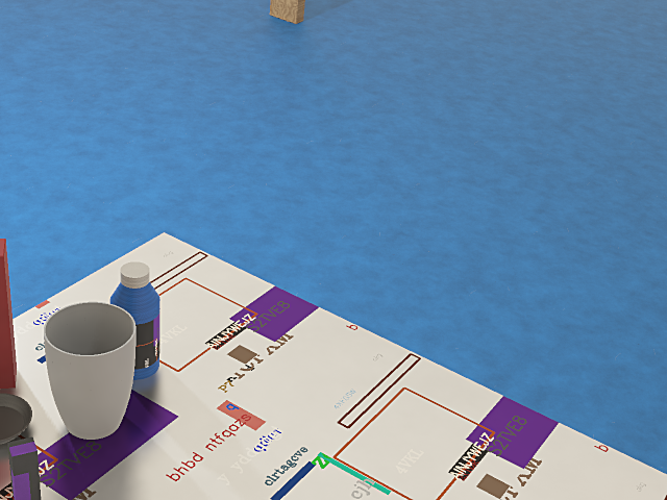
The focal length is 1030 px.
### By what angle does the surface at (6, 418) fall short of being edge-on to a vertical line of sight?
90°

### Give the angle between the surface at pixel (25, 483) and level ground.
90°

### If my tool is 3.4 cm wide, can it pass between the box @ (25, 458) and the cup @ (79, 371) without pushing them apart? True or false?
true

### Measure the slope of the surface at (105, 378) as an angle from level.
88°

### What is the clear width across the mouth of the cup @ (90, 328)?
8.3 cm

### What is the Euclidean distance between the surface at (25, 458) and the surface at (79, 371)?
9.3 cm

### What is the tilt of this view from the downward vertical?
58°

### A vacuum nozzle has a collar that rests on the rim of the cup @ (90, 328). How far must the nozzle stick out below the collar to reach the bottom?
11.4 cm

